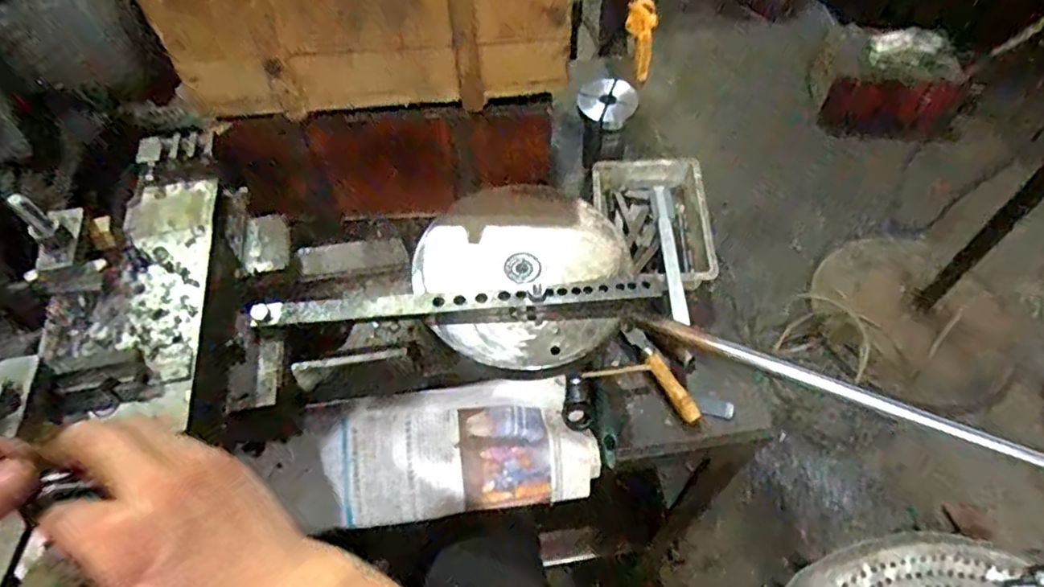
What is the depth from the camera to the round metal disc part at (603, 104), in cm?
73.2
